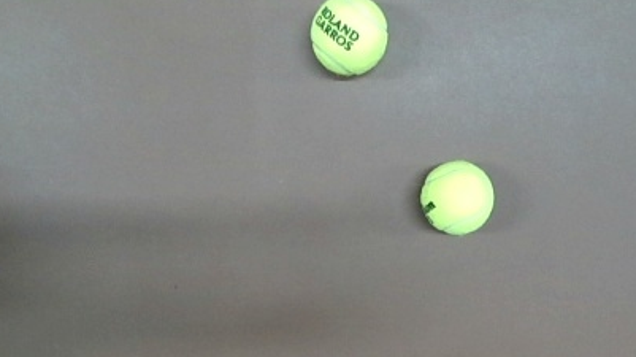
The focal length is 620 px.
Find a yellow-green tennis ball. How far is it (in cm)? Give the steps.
Location: (349, 34)
Endpoints: (321, 63), (377, 6)
Apparent span = sqrt((377 - 321)^2 + (63 - 6)^2) = 80 px
Physical span: about 6.7 cm
Depth = focal length * physical span / apparent span = 620 * 6.7 / 80 = 51.9 cm
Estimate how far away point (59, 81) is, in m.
0.59
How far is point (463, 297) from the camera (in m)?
0.62
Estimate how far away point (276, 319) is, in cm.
63.3
